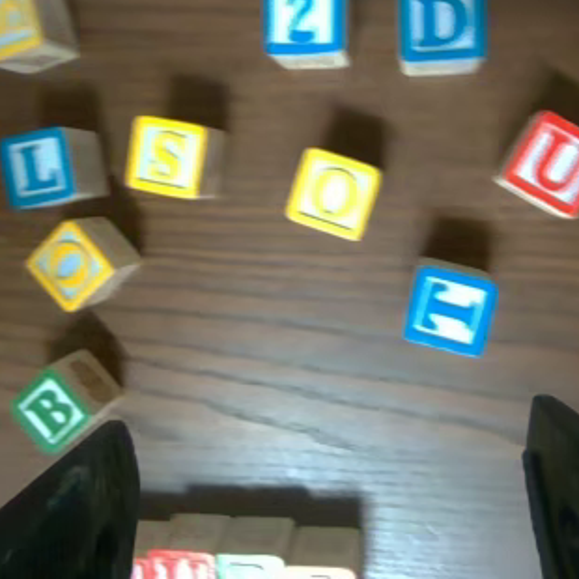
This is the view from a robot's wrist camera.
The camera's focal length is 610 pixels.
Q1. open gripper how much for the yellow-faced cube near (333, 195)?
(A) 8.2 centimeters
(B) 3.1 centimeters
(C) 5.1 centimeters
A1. B

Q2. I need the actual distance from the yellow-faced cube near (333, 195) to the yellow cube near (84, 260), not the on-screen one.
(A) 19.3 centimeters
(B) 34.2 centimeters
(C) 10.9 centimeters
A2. C

